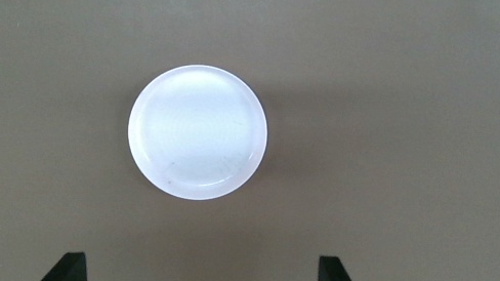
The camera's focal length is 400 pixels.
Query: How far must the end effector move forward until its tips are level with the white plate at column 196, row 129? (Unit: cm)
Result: 38.3 centimeters.
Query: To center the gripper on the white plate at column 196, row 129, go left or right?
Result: Left.
